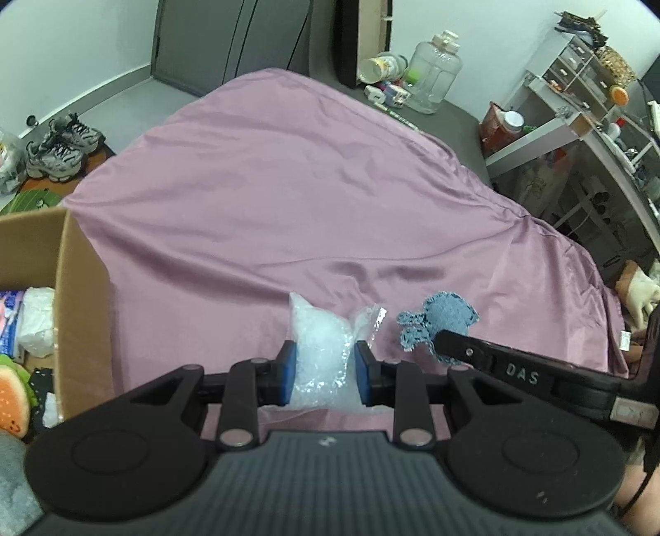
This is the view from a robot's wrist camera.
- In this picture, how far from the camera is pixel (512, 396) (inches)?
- 2.8 inches
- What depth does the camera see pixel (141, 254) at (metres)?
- 0.214 metres
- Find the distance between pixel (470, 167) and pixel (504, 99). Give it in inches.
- 16.3 inches
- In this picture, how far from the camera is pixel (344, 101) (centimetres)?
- 42.7 centimetres
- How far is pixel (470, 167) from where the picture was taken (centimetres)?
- 58.6 centimetres
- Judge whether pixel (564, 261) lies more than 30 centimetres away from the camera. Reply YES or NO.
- YES
